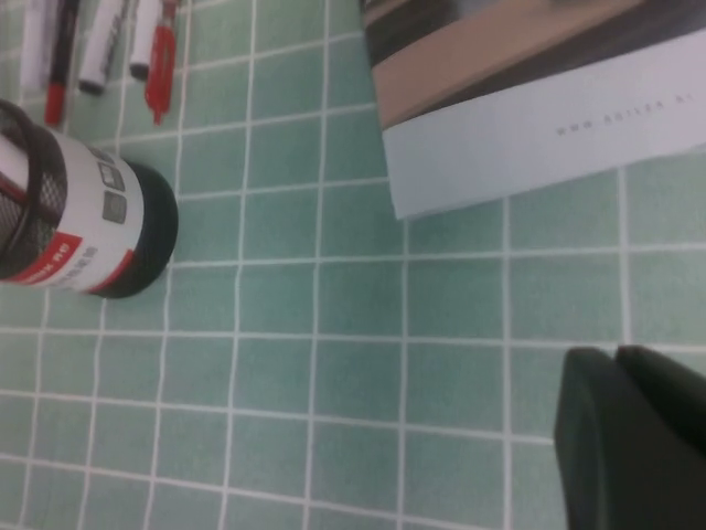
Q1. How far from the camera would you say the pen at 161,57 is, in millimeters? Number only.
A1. 396

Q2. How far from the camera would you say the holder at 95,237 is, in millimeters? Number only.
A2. 327

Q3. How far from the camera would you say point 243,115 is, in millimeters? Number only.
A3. 375

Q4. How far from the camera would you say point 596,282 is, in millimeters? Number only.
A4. 281

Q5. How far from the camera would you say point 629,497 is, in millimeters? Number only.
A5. 77

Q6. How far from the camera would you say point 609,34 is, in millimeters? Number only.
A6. 289

